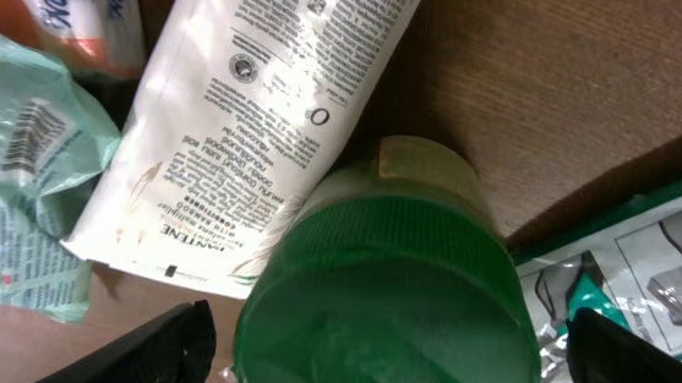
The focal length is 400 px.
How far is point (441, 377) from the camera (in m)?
0.079
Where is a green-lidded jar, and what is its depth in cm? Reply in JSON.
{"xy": [385, 319], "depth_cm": 7.6}
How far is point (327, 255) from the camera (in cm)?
7.3
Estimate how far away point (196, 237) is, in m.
0.138
